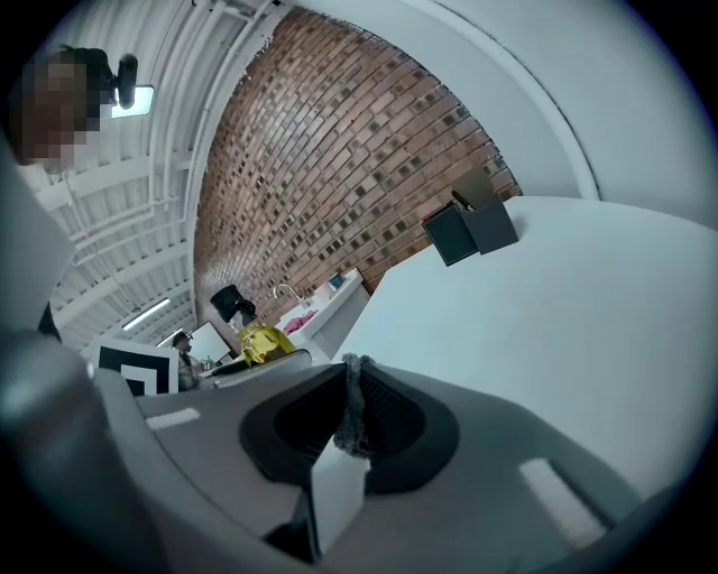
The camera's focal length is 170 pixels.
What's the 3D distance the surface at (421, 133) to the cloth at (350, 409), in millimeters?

811 millimeters

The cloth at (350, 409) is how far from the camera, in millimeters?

94 millimeters

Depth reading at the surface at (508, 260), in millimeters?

220 millimeters

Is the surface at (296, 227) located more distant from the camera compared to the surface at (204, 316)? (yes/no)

no

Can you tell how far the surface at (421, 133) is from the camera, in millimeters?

510 millimeters

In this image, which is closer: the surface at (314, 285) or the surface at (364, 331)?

the surface at (364, 331)

